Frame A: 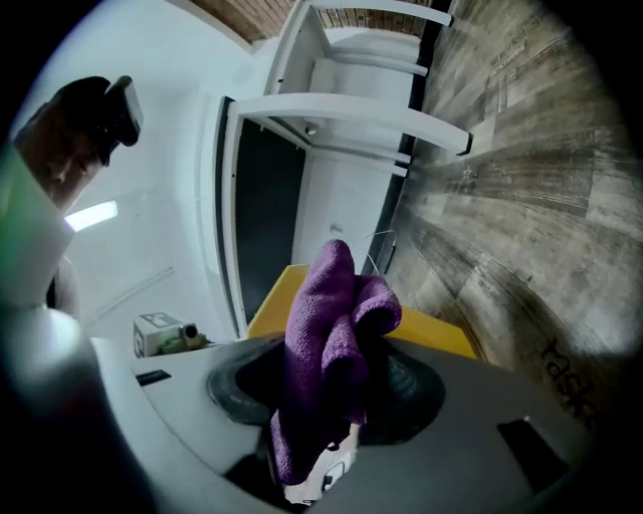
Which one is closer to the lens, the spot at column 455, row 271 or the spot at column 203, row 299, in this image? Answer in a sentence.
Looking at the spot at column 455, row 271 and the spot at column 203, row 299, the camera sits closer to the spot at column 455, row 271.
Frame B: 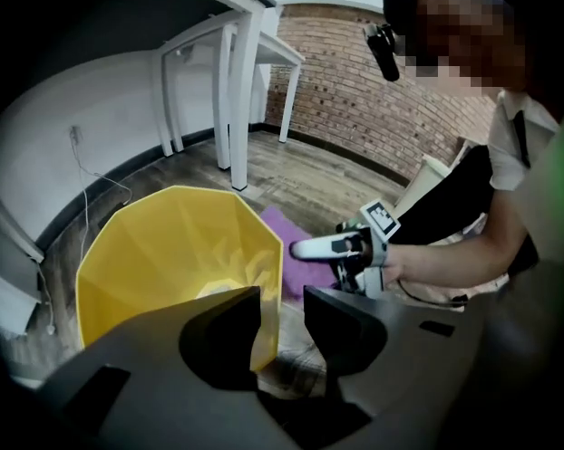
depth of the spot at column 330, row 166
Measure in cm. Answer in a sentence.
The distance between the lens and the spot at column 330, row 166 is 98.8 cm.
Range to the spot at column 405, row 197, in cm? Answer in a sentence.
Measured from the camera, the spot at column 405, row 197 is 67.6 cm away.
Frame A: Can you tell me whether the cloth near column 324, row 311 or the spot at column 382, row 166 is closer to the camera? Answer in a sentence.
Of the spot at column 382, row 166 and the cloth near column 324, row 311, the one nearer the lens is the cloth near column 324, row 311.
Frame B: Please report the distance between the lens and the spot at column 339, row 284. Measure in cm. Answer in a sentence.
The spot at column 339, row 284 has a depth from the camera of 21.2 cm.
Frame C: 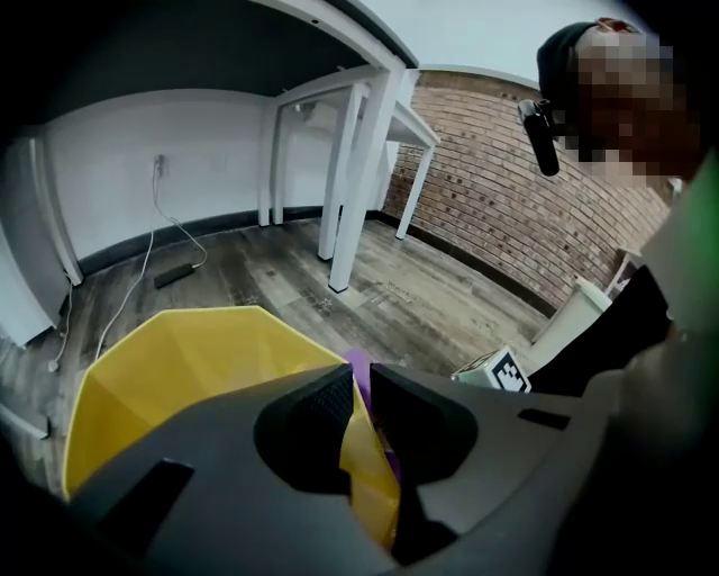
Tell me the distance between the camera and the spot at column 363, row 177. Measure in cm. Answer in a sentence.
The distance between the lens and the spot at column 363, row 177 is 39.3 cm.
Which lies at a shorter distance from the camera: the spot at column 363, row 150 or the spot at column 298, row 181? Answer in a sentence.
For the spot at column 363, row 150 versus the spot at column 298, row 181, closer to the camera is the spot at column 363, row 150.
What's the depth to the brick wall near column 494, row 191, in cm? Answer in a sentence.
From where the picture was taken, the brick wall near column 494, row 191 is about 90.2 cm away.
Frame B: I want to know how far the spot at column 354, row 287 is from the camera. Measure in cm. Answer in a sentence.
The distance from the camera to the spot at column 354, row 287 comes out to 19.2 cm.
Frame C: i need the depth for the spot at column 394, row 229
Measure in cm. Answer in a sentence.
The image puts the spot at column 394, row 229 at a depth of 147.0 cm.
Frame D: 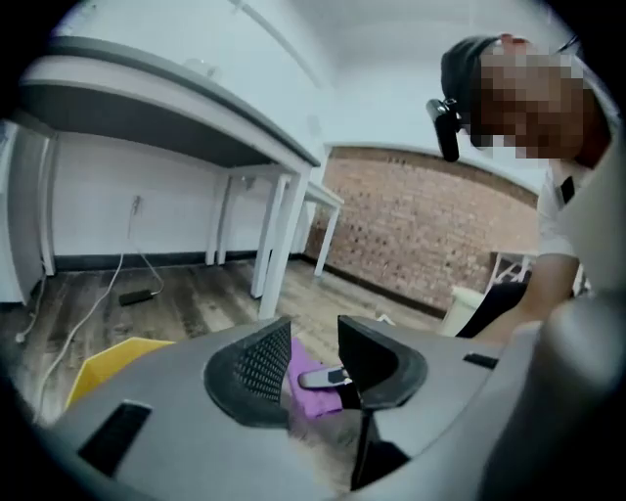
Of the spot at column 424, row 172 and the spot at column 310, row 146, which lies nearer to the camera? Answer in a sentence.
For the spot at column 424, row 172 versus the spot at column 310, row 146, closer to the camera is the spot at column 424, row 172.
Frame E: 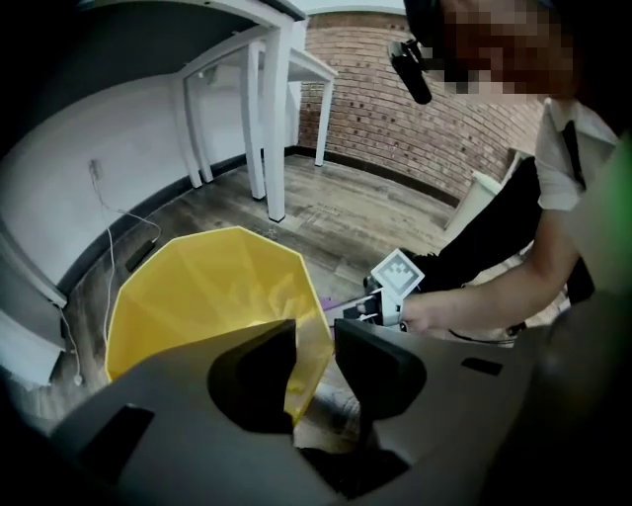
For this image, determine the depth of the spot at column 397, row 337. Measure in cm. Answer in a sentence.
The depth of the spot at column 397, row 337 is 6.2 cm.
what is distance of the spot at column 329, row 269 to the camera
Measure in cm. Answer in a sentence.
The scene depth at the spot at column 329, row 269 is 49.6 cm.
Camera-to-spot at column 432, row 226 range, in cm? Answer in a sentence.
The spot at column 432, row 226 lies at roughly 76.7 cm from the camera.
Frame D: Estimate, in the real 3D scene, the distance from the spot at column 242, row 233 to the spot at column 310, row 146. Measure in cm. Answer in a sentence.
The spot at column 242, row 233 and the spot at column 310, row 146 are 117.7 cm apart.
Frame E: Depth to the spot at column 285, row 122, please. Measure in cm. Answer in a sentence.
Looking through the camera, the spot at column 285, row 122 is about 111.4 cm away.
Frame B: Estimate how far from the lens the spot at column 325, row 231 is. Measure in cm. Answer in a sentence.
The spot at column 325, row 231 sits 53.9 cm from the camera.
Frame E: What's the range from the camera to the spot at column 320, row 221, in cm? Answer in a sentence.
The spot at column 320, row 221 has a depth from the camera of 66.8 cm.
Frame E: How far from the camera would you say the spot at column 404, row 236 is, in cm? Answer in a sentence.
Seen from the camera, the spot at column 404, row 236 lies at a depth of 66.4 cm.
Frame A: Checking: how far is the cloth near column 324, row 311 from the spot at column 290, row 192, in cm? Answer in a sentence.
The Euclidean distance from the cloth near column 324, row 311 to the spot at column 290, row 192 measures 102.6 cm.
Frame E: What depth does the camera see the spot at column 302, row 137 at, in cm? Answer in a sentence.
The spot at column 302, row 137 has a depth from the camera of 129.9 cm.
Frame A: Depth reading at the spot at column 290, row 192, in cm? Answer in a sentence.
The distance from the camera to the spot at column 290, row 192 is 96.7 cm.
